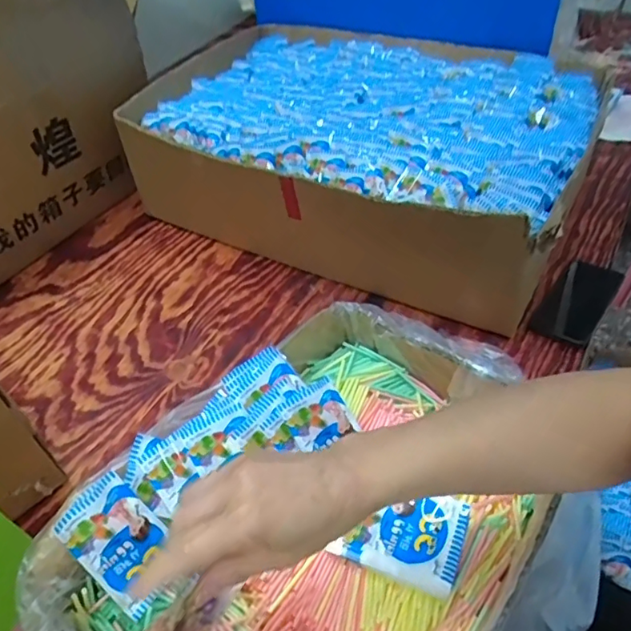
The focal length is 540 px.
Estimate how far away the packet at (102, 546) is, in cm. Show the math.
Endpoints: (72, 500), (157, 594)
True size: about 10.3 cm
Apparent size = sqrt((157 - 72)^2 + (594 - 500)^2) = 127 px
Depth = focal length * true size / apparent size = 540 * 10.3 / 127 = 43.8 cm
